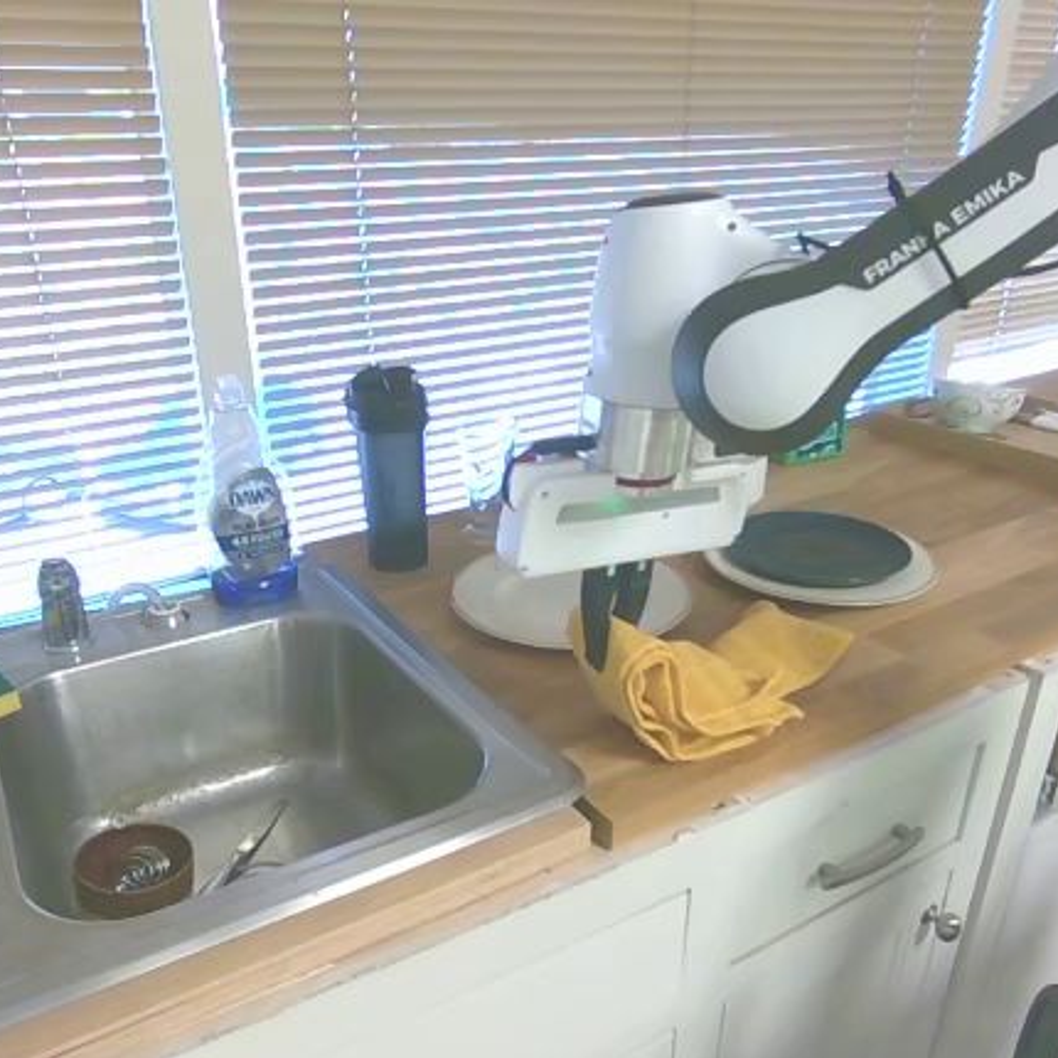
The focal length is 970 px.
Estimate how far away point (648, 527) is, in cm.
72.8
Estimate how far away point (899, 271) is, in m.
0.503
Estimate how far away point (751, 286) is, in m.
0.536
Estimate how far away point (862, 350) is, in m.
0.520
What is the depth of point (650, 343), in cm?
63.6
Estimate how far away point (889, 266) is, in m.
0.503
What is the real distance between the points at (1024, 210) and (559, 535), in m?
0.334
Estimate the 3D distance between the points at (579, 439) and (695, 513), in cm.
11.3
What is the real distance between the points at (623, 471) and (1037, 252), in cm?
27.2
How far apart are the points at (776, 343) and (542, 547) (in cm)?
22.7
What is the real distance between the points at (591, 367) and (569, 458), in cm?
6.4
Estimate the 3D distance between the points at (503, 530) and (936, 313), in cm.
31.0
